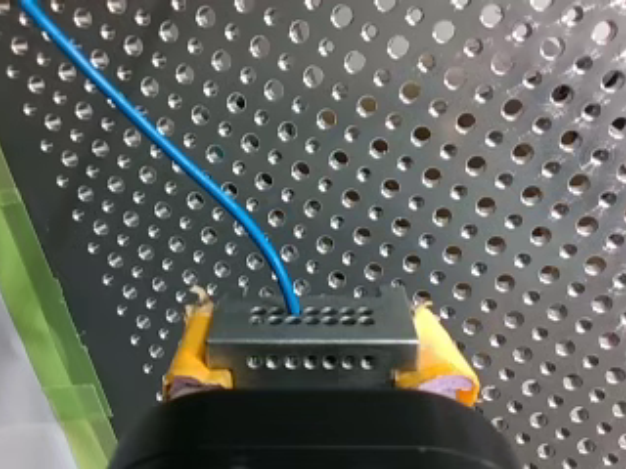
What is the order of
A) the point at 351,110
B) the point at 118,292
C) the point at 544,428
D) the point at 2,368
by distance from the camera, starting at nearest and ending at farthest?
the point at 351,110
the point at 544,428
the point at 118,292
the point at 2,368

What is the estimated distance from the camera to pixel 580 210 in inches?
10.62

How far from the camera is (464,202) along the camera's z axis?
279 mm

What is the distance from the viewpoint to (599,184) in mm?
265

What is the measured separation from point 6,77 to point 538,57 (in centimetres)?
26.0

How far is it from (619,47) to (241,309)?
0.208 meters

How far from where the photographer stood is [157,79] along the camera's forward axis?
0.952 feet

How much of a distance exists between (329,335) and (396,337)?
0.042 ft

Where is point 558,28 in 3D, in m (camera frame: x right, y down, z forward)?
(0.101, -0.085, 0.248)

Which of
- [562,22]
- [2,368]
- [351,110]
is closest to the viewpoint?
[562,22]

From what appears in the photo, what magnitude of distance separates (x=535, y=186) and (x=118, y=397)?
0.892 ft

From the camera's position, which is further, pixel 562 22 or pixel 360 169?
pixel 360 169

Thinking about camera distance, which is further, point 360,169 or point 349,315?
point 360,169

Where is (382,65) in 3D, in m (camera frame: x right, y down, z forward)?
(0.031, -0.076, 0.266)

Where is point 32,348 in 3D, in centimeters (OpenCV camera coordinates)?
(-17.6, 7.2, 36.6)

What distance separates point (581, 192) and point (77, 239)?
0.263 meters

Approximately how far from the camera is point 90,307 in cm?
34.6

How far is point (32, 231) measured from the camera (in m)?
0.336

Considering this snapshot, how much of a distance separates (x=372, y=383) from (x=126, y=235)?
24.0cm

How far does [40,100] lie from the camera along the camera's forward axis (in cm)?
30.7

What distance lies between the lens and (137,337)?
1.148 feet

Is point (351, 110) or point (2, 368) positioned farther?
point (2, 368)

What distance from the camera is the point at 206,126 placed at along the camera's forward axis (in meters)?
0.293
